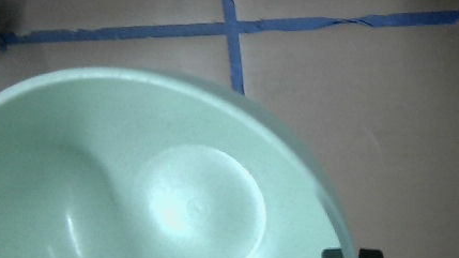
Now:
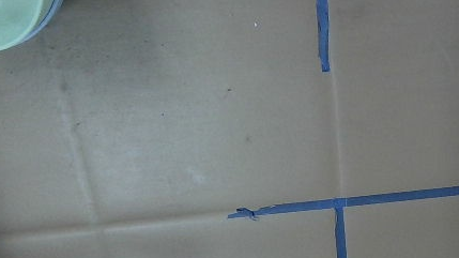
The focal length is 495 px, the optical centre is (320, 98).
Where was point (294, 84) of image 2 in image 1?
hidden
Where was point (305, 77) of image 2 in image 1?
hidden
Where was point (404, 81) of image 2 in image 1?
[327, 165]
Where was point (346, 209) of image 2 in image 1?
out of view
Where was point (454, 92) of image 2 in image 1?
[383, 181]
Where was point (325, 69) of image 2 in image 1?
hidden
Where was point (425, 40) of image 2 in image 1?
[350, 122]
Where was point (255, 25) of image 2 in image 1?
hidden
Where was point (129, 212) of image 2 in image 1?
out of view
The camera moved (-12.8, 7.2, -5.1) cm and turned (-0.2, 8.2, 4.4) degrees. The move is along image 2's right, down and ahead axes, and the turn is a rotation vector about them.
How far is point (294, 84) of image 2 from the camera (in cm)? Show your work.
Same point in image 1: hidden, so can't triangulate
Depth ≈ 46.1 cm
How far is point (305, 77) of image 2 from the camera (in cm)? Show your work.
Same point in image 1: hidden, so can't triangulate
Depth ≈ 46.0 cm
